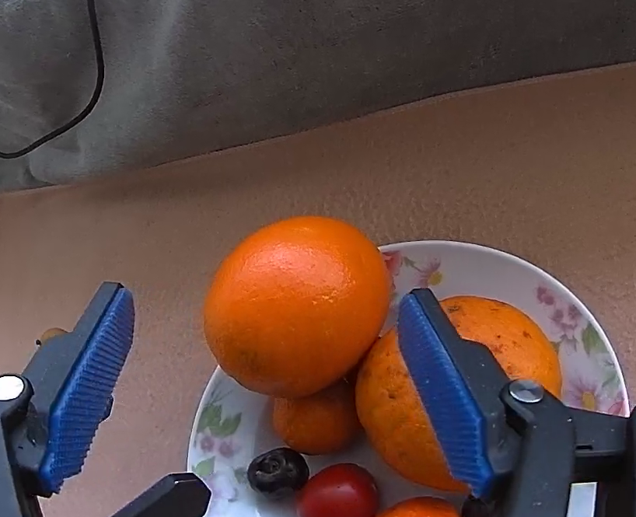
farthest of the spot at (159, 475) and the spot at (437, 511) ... the spot at (159, 475)
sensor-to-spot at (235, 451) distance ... 20.3 centimetres
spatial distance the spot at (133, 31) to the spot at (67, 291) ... 20.4 centimetres
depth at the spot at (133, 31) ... 22.8 centimetres
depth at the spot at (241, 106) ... 25.8 centimetres
